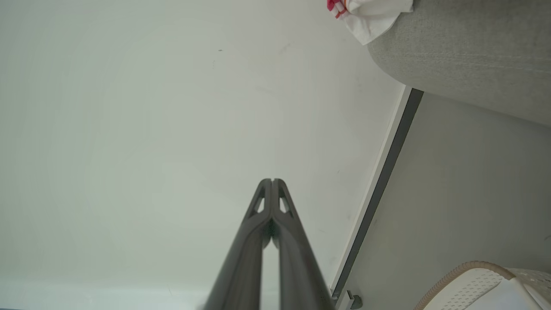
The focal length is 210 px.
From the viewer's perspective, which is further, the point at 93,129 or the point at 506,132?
the point at 93,129

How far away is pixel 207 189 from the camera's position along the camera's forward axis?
2.412 feet

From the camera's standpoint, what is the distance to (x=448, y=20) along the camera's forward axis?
0.177 m

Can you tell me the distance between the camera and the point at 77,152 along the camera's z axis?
2.103 feet

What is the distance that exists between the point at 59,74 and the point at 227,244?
0.755 m

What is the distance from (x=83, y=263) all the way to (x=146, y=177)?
0.568m

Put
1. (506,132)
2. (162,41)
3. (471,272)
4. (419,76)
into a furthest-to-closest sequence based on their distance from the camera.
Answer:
(162,41) > (506,132) > (471,272) > (419,76)

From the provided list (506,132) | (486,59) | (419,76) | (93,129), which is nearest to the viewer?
(486,59)

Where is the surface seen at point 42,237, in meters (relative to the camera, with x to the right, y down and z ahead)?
(-0.923, 0.260, 0.790)

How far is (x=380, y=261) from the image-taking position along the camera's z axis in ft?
2.610

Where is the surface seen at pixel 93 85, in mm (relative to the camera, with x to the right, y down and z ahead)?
(-493, -238, 555)

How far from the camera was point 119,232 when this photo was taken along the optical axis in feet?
2.634

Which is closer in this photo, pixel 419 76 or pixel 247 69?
pixel 419 76

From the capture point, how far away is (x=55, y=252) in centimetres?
83.1

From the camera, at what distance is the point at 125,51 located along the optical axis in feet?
1.719

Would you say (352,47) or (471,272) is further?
(352,47)

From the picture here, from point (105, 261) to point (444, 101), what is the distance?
1.358 meters

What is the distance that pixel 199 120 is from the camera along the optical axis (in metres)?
0.620

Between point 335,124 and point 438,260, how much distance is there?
18.62 inches

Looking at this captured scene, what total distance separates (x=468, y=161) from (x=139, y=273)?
4.081 ft

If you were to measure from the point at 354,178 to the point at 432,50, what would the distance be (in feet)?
1.870

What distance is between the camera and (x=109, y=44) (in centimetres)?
51.4

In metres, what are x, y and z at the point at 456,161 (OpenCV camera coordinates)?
(0.464, -0.027, 0.518)
